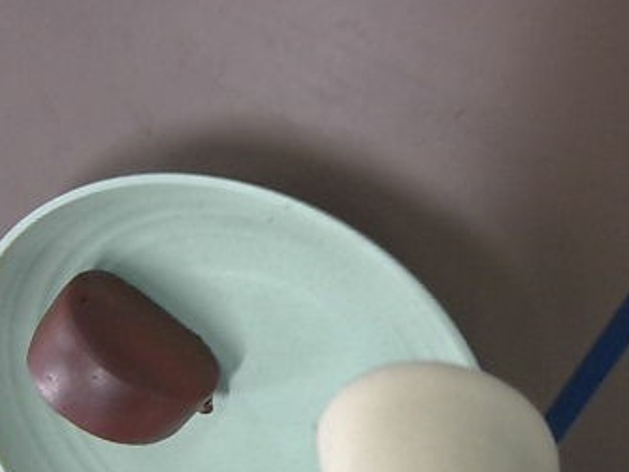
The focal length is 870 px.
Looking through the camera, the point at (547, 111) is about 25.0 centimeters away.
Along the camera's viewing axis, the point at (319, 119) is 27.3 centimeters out.
From the camera's viewpoint, the farther of the point at (449, 76) and the point at (23, 79) is the point at (23, 79).
From the camera's viewpoint, the farther of the point at (2, 17) and the point at (556, 70) is the point at (2, 17).
The point at (270, 290) and the point at (449, 76) sit about 9.7 centimeters from each other.
The estimated depth of the point at (270, 290) from the camera is 30.1 centimeters.
